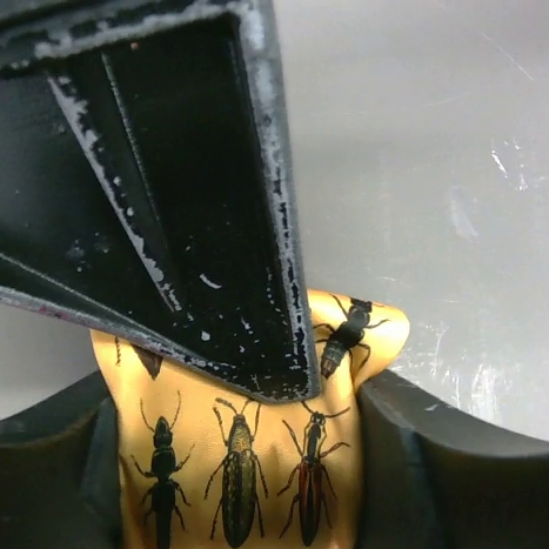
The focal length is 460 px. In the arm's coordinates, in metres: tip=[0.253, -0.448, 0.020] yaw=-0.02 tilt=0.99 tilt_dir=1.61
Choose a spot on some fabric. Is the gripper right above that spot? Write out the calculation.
Fabric: at (225, 484)
Going straight down, the gripper lands at: (245, 341)
Gap right in the picture ≈ 0.001 m
Gap up in the picture ≈ -0.029 m
Picture right, in the arm's axes = (cos(yaw), sin(yaw)) = (cos(-0.02), sin(-0.02)) = (1.000, -0.020)
Picture up, in the arm's axes = (-sin(yaw), cos(yaw)) = (0.020, 1.000)
Move = gap right × picture right + gap up × picture up = 0.001 × (1.000, -0.020) + (-0.029) × (0.020, 1.000) = (0.000, -0.029) m
Target = tip + move = (0.253, -0.448) + (0.000, -0.029) = (0.253, -0.477) m
Distance to move = √(0.000² + (-0.029)²) = 0.029 m
Lined up (within 0.02 m)? 0.029 ≥ 0.02, so no
